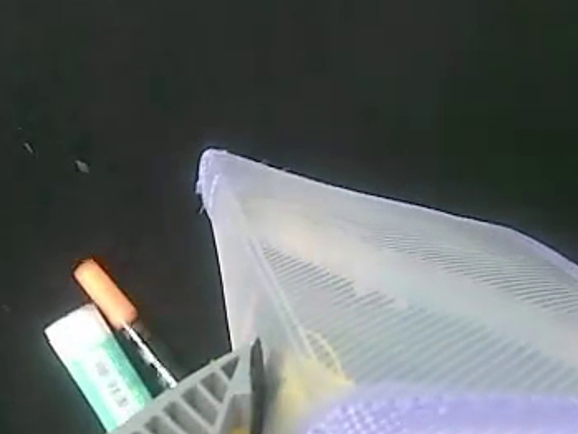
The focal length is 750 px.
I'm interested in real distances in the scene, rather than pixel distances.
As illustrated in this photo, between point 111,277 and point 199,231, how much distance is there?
0.038m

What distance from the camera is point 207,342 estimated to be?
29.4cm

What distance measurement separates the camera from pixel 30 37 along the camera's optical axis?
303mm

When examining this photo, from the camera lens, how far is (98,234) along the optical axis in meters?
0.295

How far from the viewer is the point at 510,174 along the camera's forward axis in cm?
32.0

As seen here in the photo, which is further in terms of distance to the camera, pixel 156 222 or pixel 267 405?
pixel 156 222

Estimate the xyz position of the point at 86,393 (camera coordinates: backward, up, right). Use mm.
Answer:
(-277, -64, -73)

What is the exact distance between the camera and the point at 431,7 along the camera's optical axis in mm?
325

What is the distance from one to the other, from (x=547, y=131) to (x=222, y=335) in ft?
0.539

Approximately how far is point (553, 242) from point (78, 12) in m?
0.216

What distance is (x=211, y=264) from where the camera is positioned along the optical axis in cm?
29.9

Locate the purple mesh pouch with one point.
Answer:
(489,328)

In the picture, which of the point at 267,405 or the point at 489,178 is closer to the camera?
the point at 267,405

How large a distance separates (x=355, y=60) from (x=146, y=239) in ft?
0.372

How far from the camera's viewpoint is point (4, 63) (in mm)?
301

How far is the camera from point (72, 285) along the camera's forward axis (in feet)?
0.957

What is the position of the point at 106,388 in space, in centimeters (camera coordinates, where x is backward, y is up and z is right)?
(-27.2, -6.1, -6.5)
